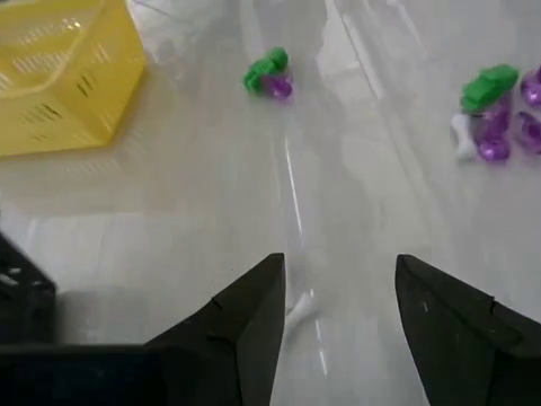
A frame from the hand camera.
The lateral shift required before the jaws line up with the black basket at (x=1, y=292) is 13.0 cm to the left.
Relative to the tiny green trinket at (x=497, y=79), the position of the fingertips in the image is lower.
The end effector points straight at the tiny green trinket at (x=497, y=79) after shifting 8.1 cm to the right and 5.3 cm up.
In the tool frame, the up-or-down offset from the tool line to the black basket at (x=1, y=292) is 2.4 cm down.
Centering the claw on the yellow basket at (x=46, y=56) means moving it 22.1 cm to the left and 6.9 cm up.
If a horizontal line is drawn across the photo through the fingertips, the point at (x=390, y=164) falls above it.
